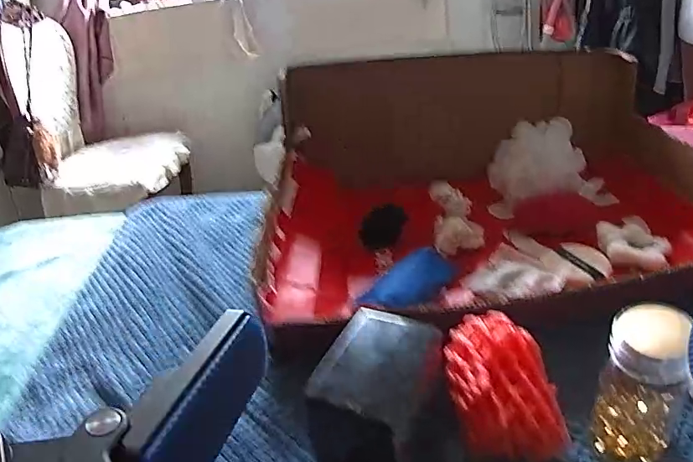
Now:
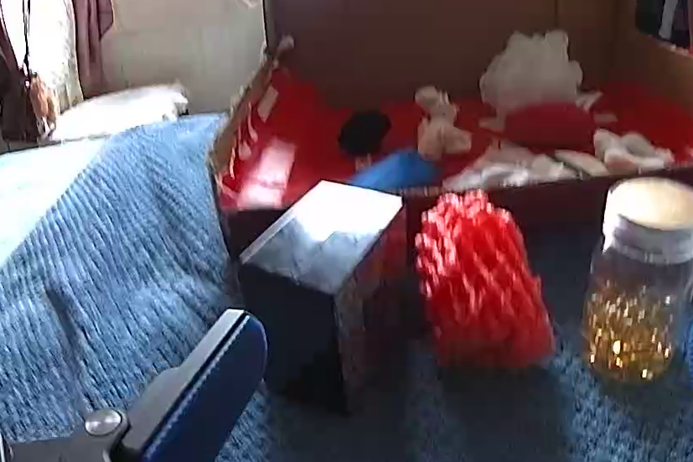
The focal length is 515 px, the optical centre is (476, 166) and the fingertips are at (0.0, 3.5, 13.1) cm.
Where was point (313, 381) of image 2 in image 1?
out of view
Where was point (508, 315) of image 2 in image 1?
[532, 426]
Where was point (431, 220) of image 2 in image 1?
[461, 340]
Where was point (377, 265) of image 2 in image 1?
[420, 389]
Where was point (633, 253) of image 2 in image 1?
[635, 375]
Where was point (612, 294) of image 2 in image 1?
[616, 398]
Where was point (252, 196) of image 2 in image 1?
[288, 301]
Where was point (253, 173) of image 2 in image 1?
[285, 274]
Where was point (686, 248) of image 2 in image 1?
[681, 370]
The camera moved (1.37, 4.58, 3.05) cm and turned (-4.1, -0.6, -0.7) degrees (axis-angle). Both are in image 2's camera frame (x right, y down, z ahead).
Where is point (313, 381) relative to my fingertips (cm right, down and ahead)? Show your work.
Match in image 1: out of view, so can't triangulate
Estimated depth ≈ 17.7 cm
Right of the camera ≈ -6.2 cm
Down from the camera ≈ 8.2 cm
Offset = (right, down, depth) − fingertips = (-6.2, 8.2, 17.7) − (0.0, 3.5, 13.1) = (-6.2, 4.7, 4.6) cm
If I closed now, would that point be between the fingertips? no
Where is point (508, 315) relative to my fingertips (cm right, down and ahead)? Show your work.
Match in image 1: (532, 426)
Lens distortion: too large to triangulate
Estimated depth ≈ 18.5 cm
Right of the camera ≈ 1.2 cm
Down from the camera ≈ 5.5 cm
Offset = (right, down, depth) − fingertips = (1.2, 5.5, 18.5) − (0.0, 3.5, 13.1) = (1.2, 2.0, 5.4) cm
If I closed now, would that point be between the fingertips? no
